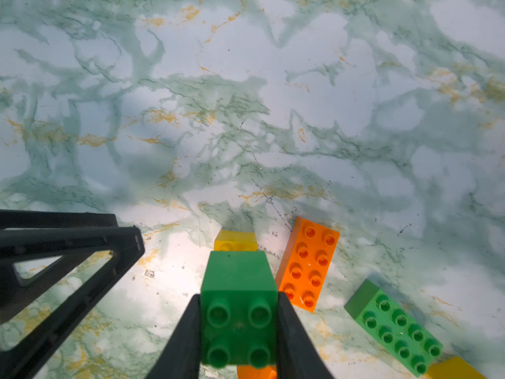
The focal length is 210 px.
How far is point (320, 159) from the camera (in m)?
0.191
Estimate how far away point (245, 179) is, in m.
0.193
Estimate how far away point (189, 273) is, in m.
0.194
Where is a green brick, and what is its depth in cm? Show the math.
Position in the image: (412, 345)
Opposite edges: (380, 343), (407, 313)
Span in the image = sqrt((407 - 380)^2 + (343 - 313)^2) = 40 px
True span: about 3.0 cm
Distance = focal length * true span / span in the image = 210 * 3.0 / 40 = 15.8 cm
